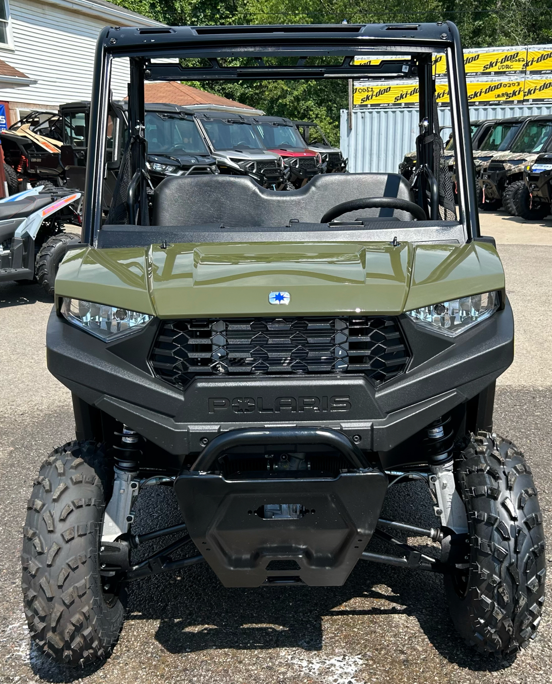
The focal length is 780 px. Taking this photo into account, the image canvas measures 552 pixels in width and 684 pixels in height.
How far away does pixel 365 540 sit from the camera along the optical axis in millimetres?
2318

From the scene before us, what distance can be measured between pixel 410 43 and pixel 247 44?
2.03 feet

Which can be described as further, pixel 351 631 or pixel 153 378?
pixel 351 631

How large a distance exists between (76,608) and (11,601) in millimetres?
763

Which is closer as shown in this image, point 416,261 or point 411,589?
point 416,261

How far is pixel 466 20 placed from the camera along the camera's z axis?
112 ft

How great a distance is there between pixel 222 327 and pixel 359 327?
40cm

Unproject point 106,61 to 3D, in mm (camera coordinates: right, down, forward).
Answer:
(-644, -1066, 2959)

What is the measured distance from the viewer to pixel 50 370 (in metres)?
2.42

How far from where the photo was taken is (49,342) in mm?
2409

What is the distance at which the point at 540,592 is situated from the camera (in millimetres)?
2385

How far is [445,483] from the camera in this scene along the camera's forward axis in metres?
2.51

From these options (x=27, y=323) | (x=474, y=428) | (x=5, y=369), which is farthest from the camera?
(x=27, y=323)

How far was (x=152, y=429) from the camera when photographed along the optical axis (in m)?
2.27

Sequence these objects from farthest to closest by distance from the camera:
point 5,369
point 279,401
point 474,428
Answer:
point 5,369
point 474,428
point 279,401

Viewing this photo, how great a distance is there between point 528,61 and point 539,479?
22078 millimetres

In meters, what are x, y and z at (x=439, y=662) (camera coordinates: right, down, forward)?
(0.55, 1.07, 2.59)

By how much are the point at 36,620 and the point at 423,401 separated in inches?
53.5

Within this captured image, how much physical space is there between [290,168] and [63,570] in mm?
15392

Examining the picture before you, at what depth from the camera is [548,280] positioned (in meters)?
9.53

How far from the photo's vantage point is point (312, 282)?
7.67 ft

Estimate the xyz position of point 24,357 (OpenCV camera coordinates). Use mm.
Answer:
(-2109, 129, 6497)

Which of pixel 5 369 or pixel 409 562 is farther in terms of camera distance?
pixel 5 369
